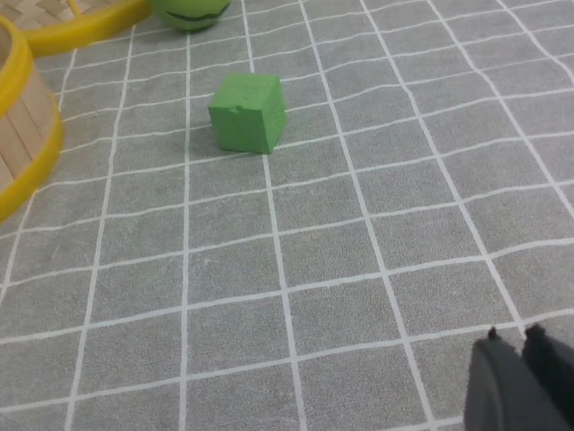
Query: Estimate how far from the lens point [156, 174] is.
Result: Around 38.0cm.
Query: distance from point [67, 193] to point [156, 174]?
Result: They're about 5.7cm apart.
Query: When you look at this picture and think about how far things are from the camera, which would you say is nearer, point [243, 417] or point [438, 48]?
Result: Going with point [243, 417].
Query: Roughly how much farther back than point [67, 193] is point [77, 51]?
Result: My estimate is 14.3cm.
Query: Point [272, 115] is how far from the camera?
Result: That's 37.3cm.
